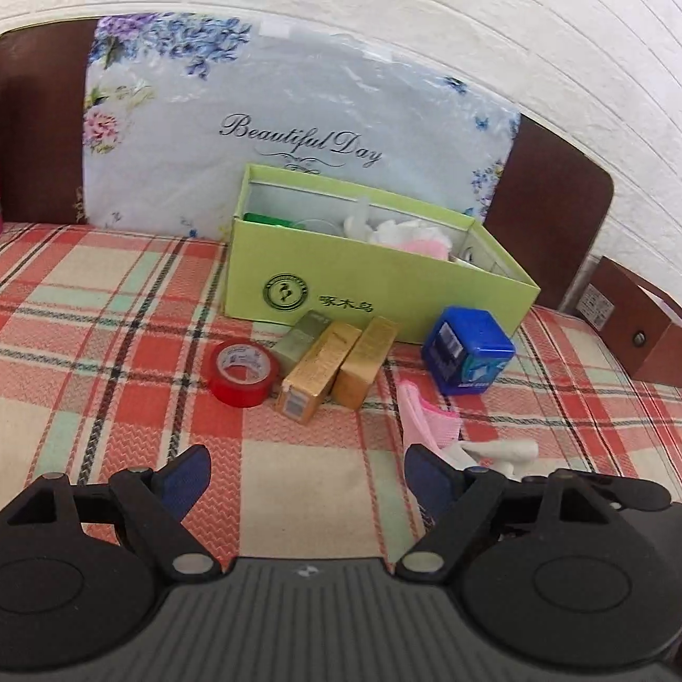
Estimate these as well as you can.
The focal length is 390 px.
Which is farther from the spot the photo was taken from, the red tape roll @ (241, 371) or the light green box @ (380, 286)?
The light green box.
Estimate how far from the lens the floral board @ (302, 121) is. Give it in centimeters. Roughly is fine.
35cm.
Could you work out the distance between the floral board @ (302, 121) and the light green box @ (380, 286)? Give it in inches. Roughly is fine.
8in.
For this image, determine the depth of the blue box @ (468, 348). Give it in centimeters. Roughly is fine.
28cm.
